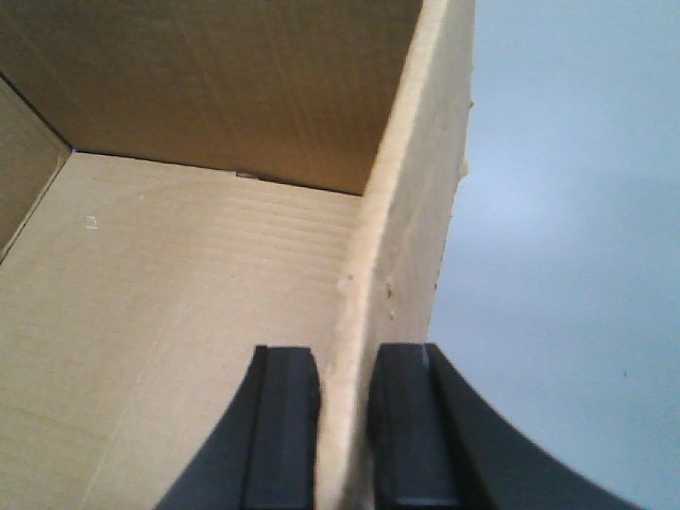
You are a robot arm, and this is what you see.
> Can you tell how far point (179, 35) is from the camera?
10.3 inches
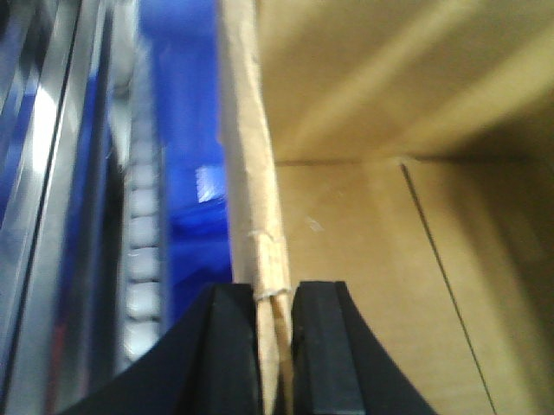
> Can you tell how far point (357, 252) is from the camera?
13.1 inches
